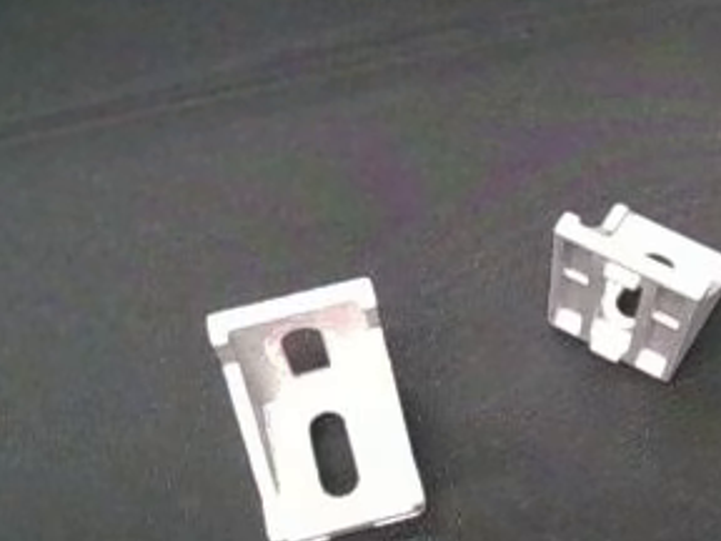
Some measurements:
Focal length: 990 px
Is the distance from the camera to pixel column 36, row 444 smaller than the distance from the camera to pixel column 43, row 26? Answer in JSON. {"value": true}
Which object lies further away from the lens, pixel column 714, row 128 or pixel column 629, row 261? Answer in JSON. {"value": "pixel column 714, row 128"}
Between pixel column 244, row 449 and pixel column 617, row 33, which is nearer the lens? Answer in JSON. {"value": "pixel column 244, row 449"}
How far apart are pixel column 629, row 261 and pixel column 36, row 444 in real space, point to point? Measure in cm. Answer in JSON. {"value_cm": 14.7}
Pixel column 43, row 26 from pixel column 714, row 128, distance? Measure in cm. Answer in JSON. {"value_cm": 20.7}
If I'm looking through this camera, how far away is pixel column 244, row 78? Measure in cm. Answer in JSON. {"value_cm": 30.3}
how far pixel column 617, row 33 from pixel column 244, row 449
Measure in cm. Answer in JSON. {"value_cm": 16.8}
